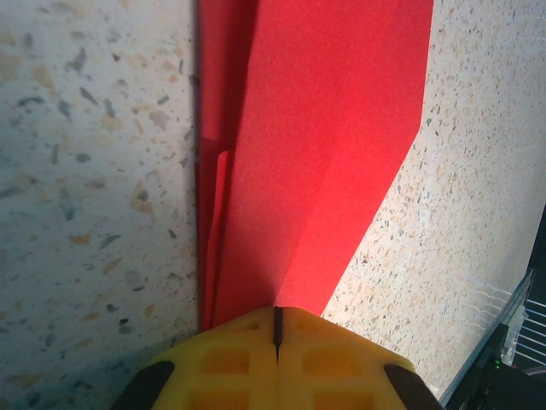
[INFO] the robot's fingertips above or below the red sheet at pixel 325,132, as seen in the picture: below
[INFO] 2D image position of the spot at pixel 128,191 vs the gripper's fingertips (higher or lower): higher
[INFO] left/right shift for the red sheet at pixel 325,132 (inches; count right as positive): 0.5
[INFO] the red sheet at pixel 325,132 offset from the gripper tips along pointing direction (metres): 0.020
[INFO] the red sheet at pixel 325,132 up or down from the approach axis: up
